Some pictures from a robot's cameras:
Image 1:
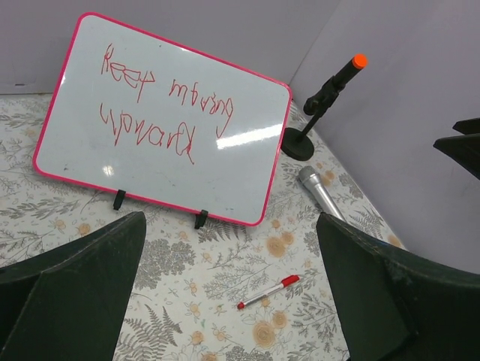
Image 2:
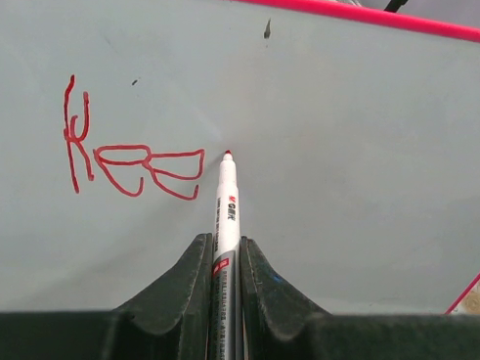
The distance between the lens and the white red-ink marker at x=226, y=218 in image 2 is 0.147 m.
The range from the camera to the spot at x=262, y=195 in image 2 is 0.221 m.
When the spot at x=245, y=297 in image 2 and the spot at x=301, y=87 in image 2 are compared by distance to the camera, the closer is the spot at x=245, y=297 in image 2.
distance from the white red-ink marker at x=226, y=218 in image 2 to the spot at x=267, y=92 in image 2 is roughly 0.069 m
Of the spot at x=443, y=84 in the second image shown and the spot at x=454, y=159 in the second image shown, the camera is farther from the spot at x=454, y=159 in the second image shown.
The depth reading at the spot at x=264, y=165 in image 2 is 0.209 m.
